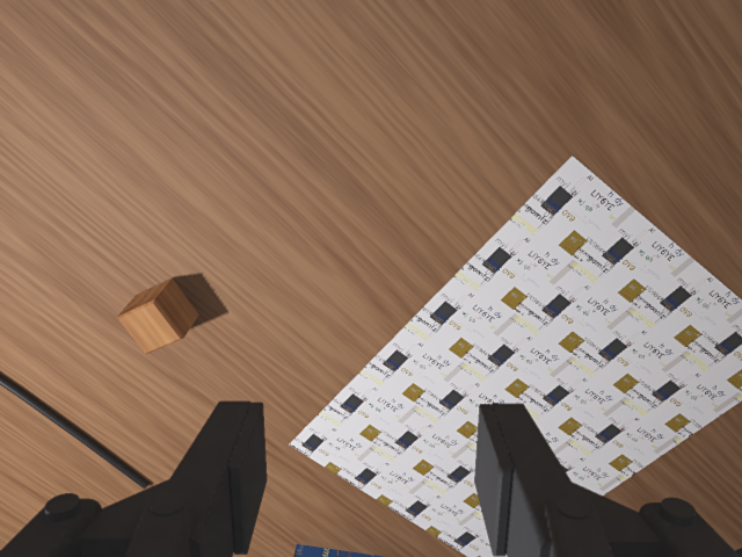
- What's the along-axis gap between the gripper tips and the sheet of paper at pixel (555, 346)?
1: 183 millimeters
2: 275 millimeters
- 2
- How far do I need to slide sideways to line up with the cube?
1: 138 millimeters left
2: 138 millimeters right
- 1
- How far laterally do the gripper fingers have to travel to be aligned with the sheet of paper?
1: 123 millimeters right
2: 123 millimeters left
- 1
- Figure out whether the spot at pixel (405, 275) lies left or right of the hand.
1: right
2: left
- 1
